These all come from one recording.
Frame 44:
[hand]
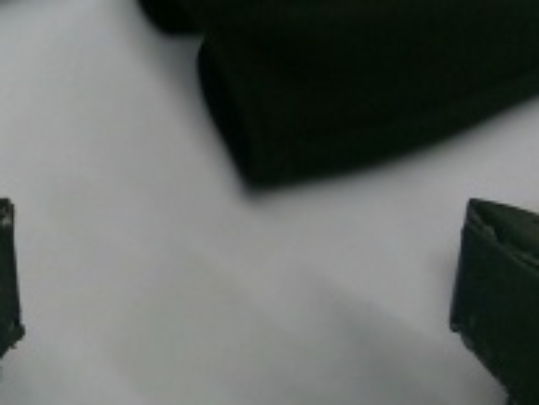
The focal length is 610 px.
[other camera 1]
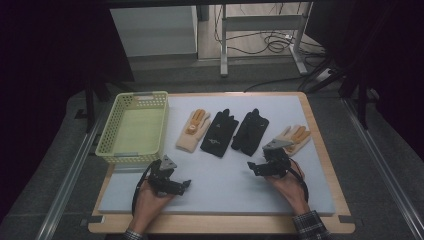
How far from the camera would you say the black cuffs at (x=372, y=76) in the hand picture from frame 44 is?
Roughly 141 mm.

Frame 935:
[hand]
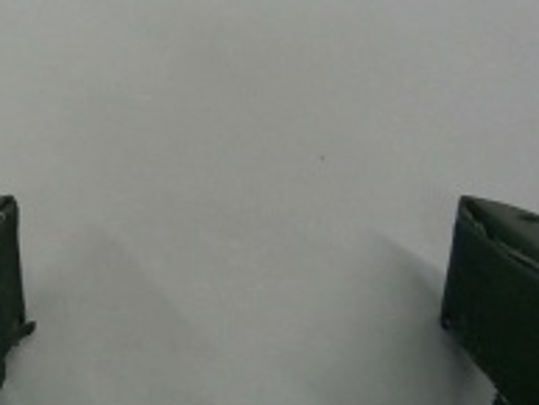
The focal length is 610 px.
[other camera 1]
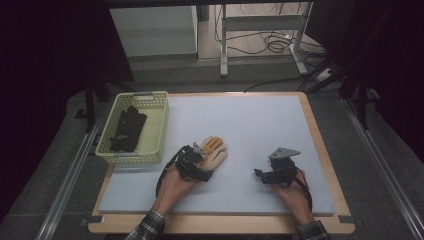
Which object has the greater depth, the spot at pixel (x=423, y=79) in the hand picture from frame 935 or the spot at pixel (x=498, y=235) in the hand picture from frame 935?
The spot at pixel (x=423, y=79) in the hand picture from frame 935, by depth.

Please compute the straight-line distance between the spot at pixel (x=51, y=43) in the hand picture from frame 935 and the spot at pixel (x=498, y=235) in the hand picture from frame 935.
It's about 100 mm.

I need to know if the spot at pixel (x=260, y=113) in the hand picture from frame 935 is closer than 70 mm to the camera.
nope

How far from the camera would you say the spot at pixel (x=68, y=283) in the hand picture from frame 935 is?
107 mm or so.

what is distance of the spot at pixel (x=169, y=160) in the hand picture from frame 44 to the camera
The depth is 146 mm.

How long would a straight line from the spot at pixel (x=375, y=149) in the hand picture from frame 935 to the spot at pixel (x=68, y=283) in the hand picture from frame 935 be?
It comes to 68 mm.

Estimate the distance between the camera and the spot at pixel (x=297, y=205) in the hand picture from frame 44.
The camera is 144 mm from the spot at pixel (x=297, y=205) in the hand picture from frame 44.

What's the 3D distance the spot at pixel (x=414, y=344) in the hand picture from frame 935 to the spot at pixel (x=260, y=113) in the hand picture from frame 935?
About 56 mm, straight-line.

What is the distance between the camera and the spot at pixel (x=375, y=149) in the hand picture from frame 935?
I'd say 131 mm.

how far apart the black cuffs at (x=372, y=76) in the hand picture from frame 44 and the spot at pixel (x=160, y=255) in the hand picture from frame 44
Around 62 mm.

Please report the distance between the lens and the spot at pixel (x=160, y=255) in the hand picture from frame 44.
The depth is 134 mm.

